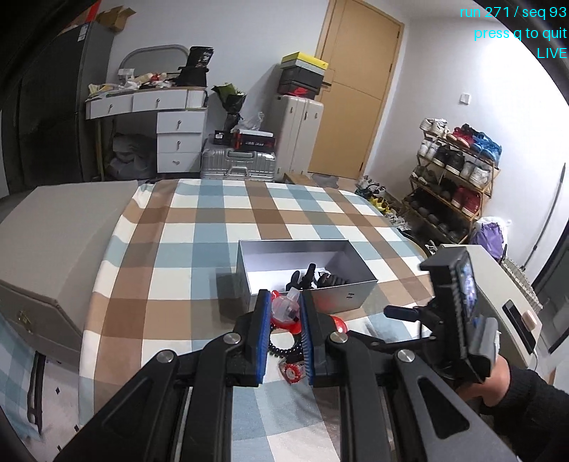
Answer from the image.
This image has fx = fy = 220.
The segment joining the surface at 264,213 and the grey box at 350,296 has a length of 287 mm.
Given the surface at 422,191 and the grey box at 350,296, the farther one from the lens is the surface at 422,191.
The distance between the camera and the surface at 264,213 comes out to 497 mm.
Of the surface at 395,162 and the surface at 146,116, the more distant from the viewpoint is the surface at 395,162.
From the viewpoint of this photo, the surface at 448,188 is 1230 mm away.
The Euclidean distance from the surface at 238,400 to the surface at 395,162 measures 2351 mm.
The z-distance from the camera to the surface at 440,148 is 1141 mm.
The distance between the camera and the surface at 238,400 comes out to 183 mm.
